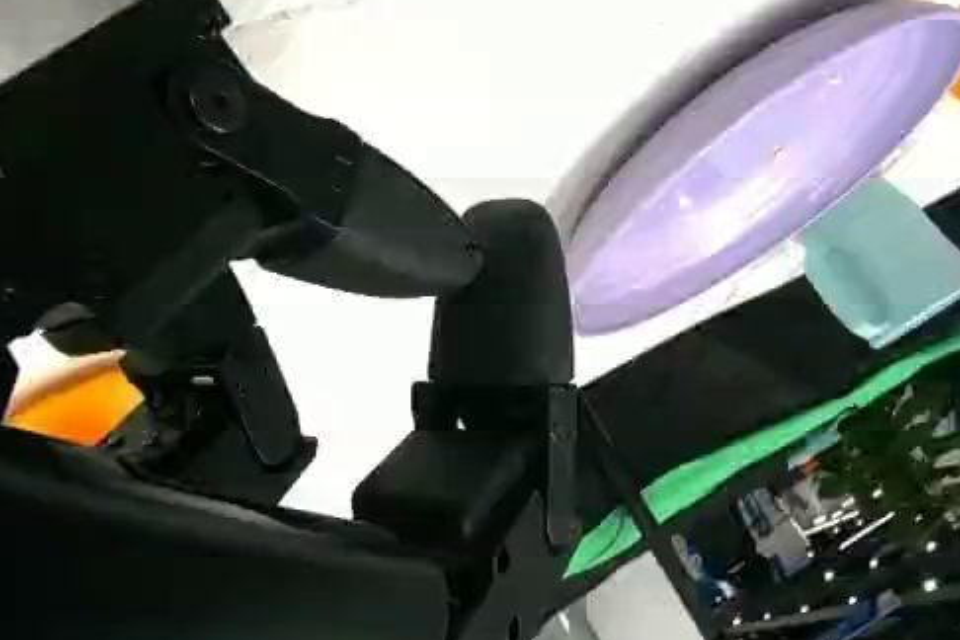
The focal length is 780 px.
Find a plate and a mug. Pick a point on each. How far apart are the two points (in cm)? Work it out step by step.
Plate: at (775, 153), depth: about 36.0 cm
Mug: at (891, 271), depth: about 47.3 cm
Difference across the image: about 12.5 cm
Depth difference = 47.3 - 36.0 = 11.3 cm
Distance = sqrt(difference across the image^2 + depth difference^2) = sqrt(12.5^2 + 11.3^2) = 16.9 cm
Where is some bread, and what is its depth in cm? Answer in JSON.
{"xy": [74, 398], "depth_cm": 22.4}
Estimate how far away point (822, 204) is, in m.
0.40
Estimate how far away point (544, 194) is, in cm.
27.8
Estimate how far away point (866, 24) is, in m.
0.24
